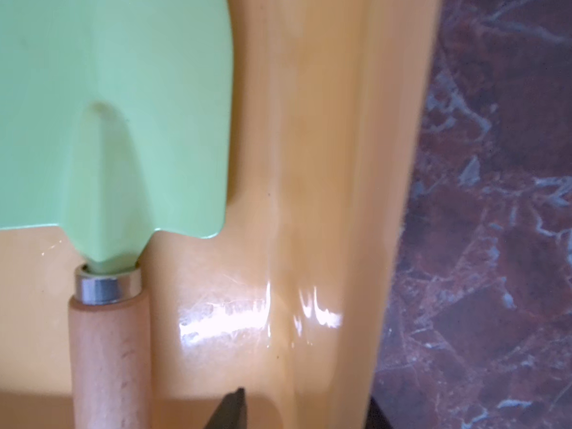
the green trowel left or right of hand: left
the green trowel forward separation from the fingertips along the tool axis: 30 mm
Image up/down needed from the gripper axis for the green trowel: up
